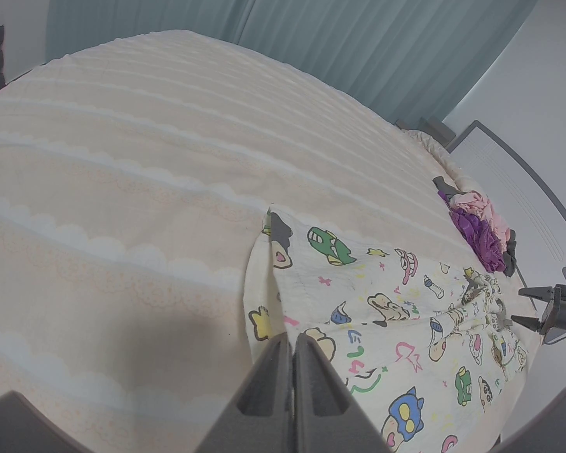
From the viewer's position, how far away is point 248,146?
0.233m

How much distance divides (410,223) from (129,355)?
371mm

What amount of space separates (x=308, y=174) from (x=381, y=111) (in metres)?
1.530

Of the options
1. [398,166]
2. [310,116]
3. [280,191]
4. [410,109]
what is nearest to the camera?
[280,191]

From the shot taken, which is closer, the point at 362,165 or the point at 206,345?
the point at 206,345

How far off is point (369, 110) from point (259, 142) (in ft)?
3.402

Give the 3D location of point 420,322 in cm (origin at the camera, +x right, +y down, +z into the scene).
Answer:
(11.2, 7.8, 13.3)

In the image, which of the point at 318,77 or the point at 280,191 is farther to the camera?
the point at 318,77

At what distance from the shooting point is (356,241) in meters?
0.201

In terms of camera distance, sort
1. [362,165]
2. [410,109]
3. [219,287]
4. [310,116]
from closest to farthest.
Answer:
[219,287] < [362,165] < [310,116] < [410,109]

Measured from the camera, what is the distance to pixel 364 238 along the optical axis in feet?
0.702

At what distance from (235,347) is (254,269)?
0.053 metres

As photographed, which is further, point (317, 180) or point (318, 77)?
point (318, 77)

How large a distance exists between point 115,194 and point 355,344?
0.191 metres

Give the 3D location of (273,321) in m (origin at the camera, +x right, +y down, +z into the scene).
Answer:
(-0.006, 0.056, 0.112)

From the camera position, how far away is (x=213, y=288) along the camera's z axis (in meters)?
0.118

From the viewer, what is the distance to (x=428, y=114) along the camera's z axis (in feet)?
4.515

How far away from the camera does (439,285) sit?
0.200 meters

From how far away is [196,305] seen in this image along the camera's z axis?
0.108 meters

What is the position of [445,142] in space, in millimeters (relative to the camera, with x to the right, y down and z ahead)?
(1293, -685, 1262)

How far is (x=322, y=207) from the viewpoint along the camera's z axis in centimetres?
21.6

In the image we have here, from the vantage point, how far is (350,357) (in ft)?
0.306
